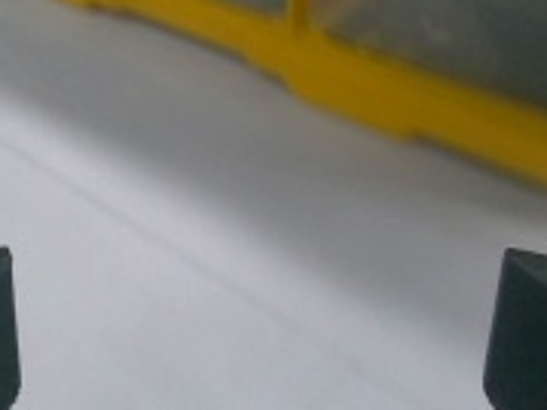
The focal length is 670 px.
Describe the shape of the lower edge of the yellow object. It is a long, mostly straight edge with shallow steps where some sections stick out.
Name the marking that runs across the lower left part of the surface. a faint, thin diagonal line
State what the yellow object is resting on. on a pale, whitish surface
how much further back is the point at <469, 114> compared to the point at <487, 408> about 5.2 centimeters
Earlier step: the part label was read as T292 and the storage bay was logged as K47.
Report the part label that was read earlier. The part label was T292.
What's the camera's distance to the spot at <401, 90>? about 25.9 centimeters
